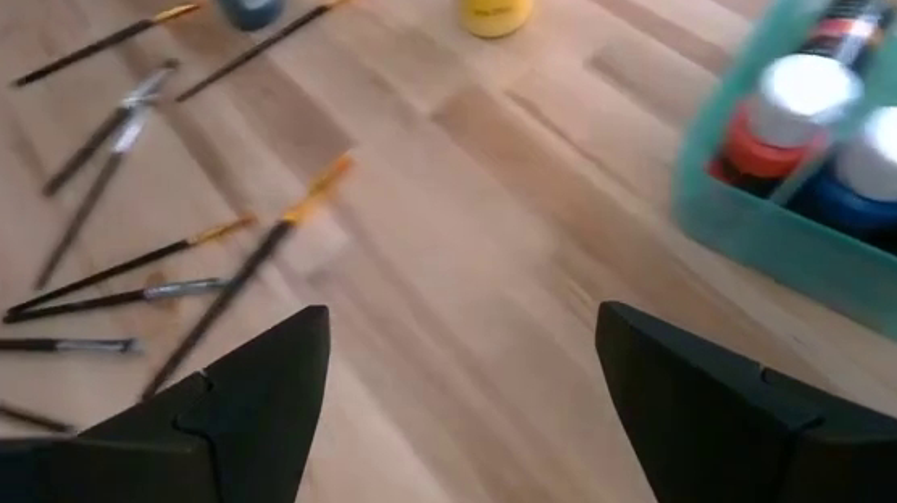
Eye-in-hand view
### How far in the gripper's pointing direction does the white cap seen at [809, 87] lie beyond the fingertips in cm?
9 centimetres

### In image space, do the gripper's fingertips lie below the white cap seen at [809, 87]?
yes

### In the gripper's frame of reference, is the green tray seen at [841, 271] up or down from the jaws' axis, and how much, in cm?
down by 3 centimetres

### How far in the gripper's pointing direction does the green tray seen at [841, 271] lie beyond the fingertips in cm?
10 centimetres

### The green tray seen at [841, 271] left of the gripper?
no

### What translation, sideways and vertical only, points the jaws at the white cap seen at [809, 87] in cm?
right by 12 centimetres; up by 4 centimetres

